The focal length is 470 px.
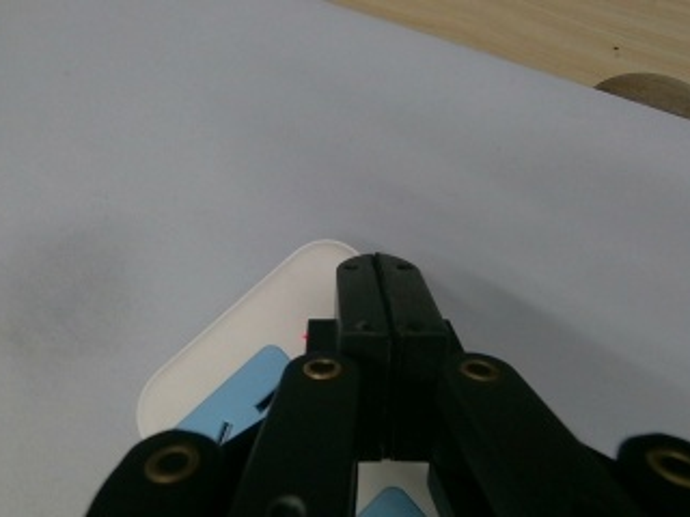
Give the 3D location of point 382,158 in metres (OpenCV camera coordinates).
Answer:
(0.013, -0.035, 0.165)

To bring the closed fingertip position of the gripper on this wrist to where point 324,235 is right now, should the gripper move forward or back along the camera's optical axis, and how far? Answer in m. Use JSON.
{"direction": "forward", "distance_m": 0.043}

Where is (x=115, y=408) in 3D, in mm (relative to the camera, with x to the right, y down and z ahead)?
(-71, 46, 141)

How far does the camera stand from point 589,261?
143 millimetres

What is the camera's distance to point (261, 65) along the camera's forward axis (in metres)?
0.19

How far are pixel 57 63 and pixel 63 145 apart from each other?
5.0 cm

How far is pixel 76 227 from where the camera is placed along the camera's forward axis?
0.559 feet

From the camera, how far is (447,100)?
172 mm

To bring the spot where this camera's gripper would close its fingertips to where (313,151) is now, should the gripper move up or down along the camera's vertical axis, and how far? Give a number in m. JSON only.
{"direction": "up", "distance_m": 0.045}

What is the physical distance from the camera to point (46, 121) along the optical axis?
19.5 cm

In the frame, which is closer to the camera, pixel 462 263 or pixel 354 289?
pixel 354 289

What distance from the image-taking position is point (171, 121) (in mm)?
185

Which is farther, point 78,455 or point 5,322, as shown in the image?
point 5,322

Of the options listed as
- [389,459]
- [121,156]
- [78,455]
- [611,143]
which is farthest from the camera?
[121,156]

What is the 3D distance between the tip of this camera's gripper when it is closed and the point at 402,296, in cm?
2.6

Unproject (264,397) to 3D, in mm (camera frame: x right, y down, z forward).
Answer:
(-19, 33, 109)

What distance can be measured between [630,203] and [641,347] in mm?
45

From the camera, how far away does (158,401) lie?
0.11m

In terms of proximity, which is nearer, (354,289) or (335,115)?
(354,289)

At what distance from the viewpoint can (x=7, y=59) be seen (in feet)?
0.70

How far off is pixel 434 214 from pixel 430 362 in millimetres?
84

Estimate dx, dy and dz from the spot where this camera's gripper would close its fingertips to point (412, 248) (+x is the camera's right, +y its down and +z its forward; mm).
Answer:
(18, -10, 38)

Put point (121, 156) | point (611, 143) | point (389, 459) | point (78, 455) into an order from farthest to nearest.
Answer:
point (121, 156) → point (611, 143) → point (78, 455) → point (389, 459)

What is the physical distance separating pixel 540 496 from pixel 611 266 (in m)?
0.11

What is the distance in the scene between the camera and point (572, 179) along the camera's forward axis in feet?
0.51

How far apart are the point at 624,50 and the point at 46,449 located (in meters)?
0.26

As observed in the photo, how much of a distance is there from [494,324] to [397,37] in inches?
4.74
